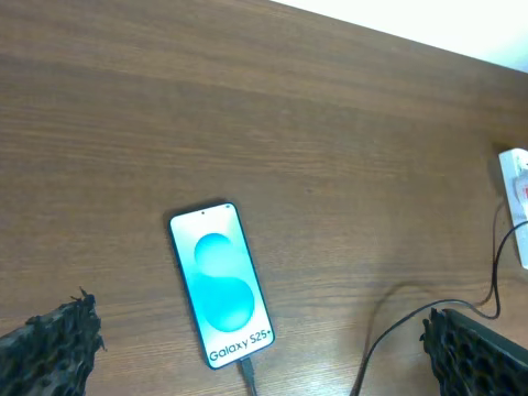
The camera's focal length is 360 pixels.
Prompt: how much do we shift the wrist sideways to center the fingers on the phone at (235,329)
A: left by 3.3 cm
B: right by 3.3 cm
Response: A

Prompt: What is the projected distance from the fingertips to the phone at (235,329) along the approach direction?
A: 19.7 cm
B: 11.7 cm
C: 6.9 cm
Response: A

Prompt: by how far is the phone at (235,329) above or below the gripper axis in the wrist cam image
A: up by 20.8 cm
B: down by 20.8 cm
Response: B

